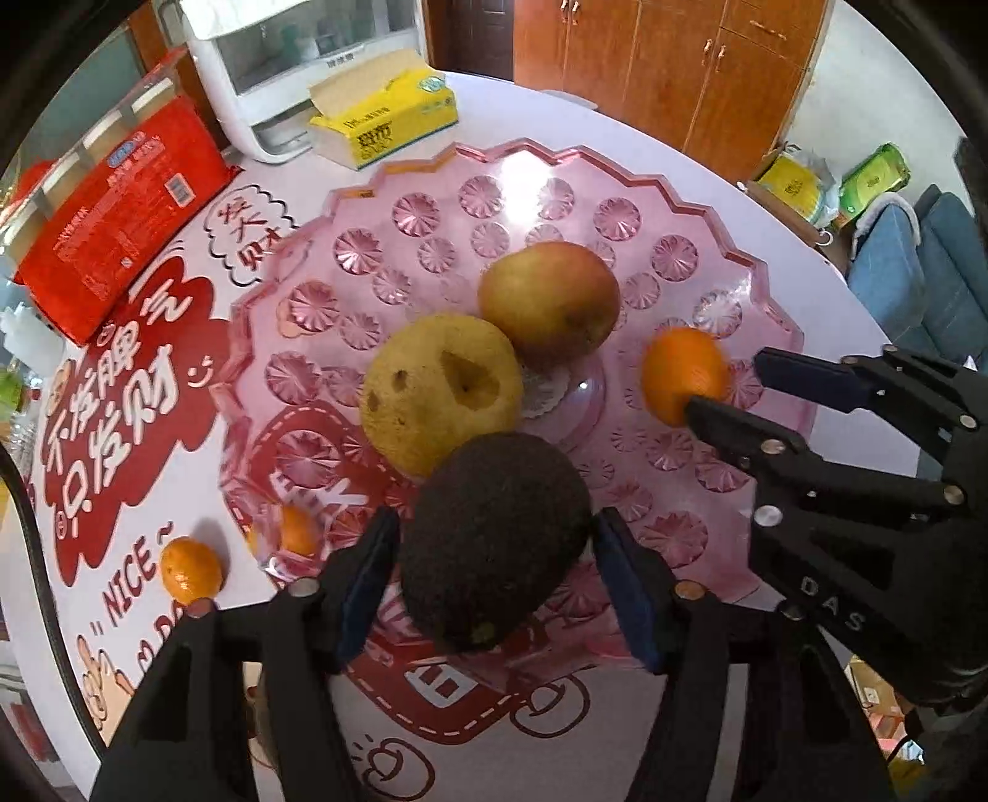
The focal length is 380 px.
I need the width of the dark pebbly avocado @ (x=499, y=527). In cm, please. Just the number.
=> 4.3
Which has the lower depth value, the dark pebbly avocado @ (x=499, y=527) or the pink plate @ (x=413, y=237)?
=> dark pebbly avocado
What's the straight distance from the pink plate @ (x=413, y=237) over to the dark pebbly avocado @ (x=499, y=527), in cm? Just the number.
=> 18.6
